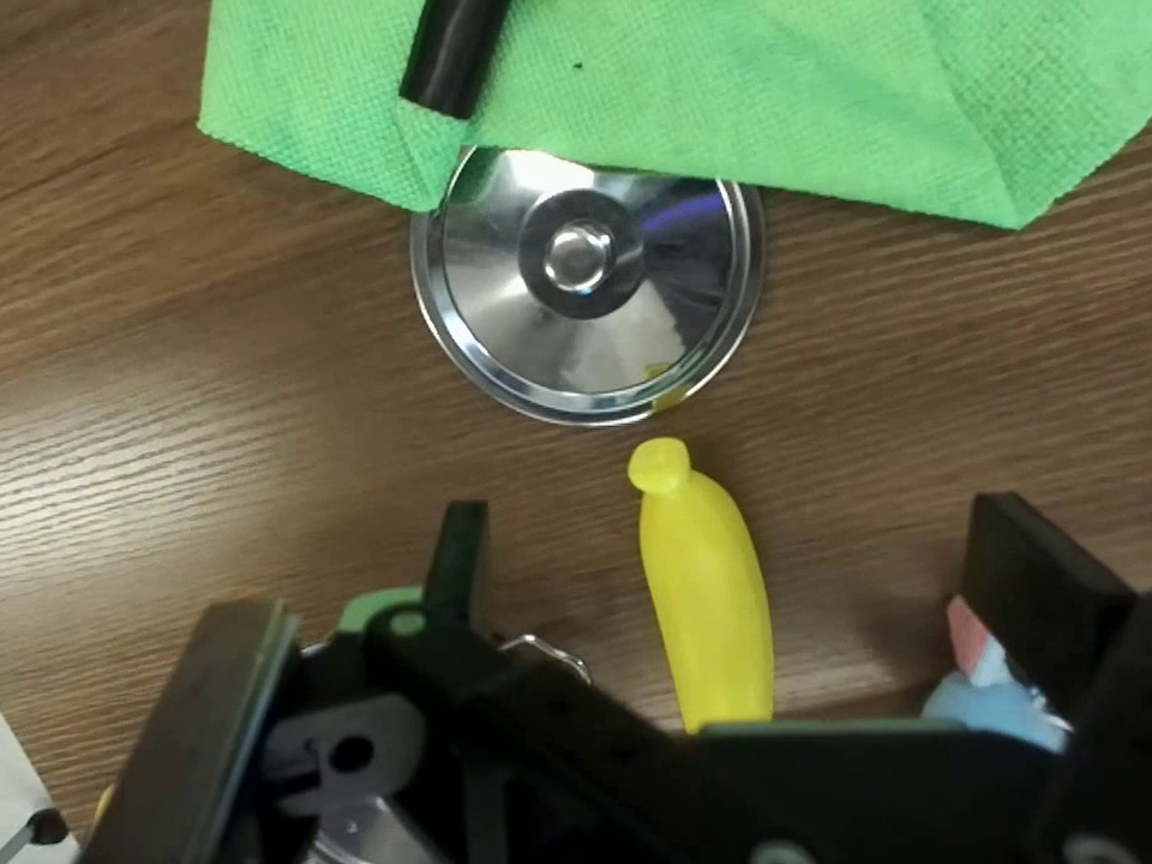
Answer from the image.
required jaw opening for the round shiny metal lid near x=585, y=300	95 mm
